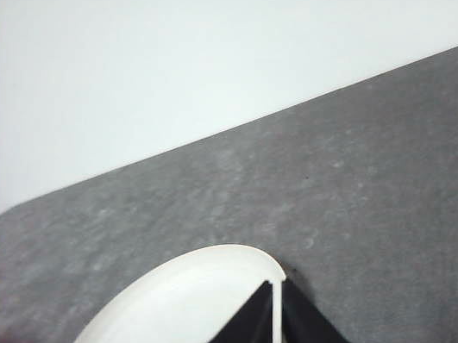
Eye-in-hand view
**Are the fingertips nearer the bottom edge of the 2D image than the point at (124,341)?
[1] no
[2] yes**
[1]

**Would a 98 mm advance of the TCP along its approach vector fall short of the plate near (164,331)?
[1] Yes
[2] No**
[1]

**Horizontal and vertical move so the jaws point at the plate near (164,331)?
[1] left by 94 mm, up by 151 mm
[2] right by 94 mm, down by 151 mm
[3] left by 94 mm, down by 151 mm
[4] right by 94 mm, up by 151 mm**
[3]

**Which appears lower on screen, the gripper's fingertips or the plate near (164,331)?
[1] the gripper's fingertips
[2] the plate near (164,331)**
[2]

